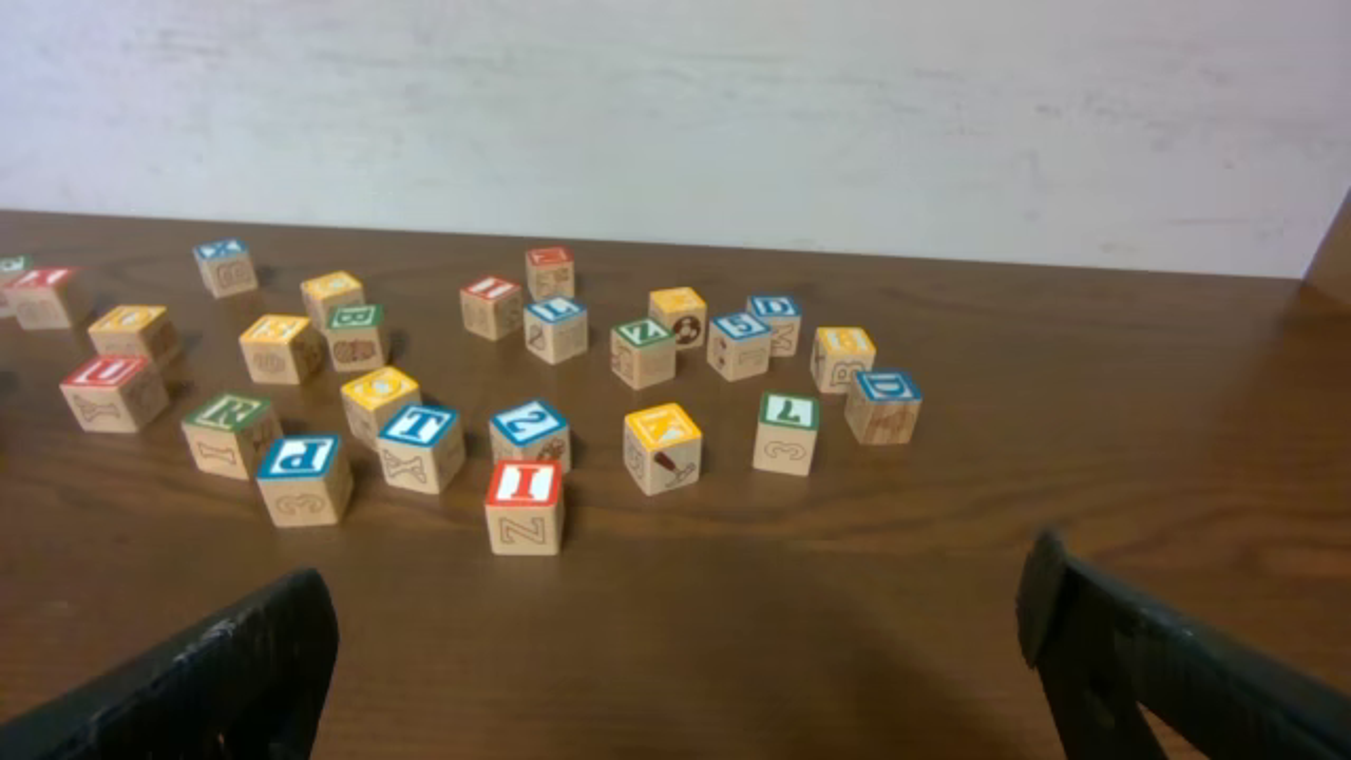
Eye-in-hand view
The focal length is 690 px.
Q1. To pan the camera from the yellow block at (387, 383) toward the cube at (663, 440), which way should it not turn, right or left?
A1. left

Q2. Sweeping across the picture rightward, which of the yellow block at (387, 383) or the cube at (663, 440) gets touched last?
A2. the cube

